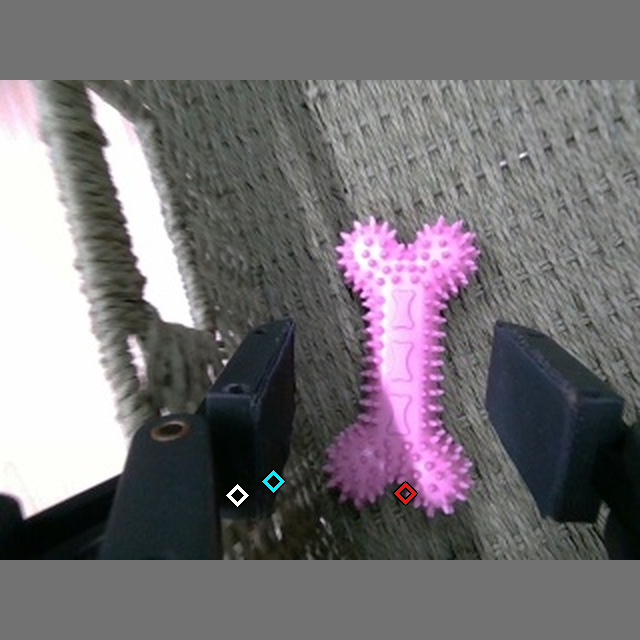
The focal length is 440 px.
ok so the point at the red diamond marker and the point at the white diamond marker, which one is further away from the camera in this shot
The point at the red diamond marker.
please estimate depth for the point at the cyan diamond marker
8 centimeters.
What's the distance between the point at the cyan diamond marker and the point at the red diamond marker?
13 centimeters.
